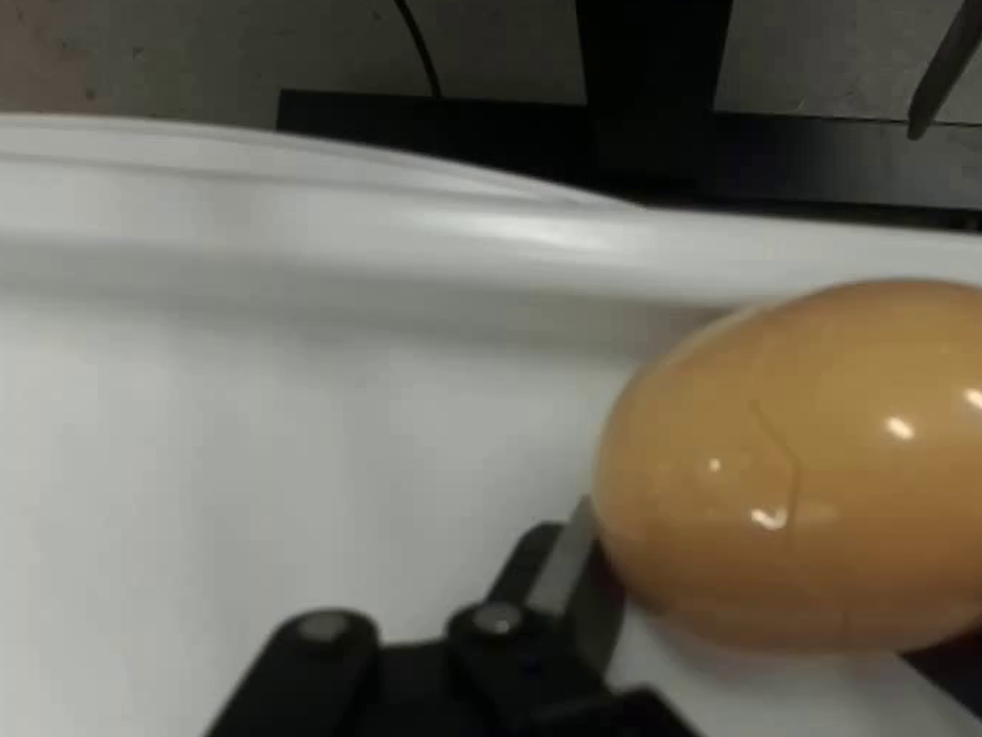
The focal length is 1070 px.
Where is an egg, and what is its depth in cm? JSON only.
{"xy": [868, 472], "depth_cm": 11.9}
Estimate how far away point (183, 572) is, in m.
0.189
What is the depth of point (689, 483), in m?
0.128
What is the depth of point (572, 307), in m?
0.168
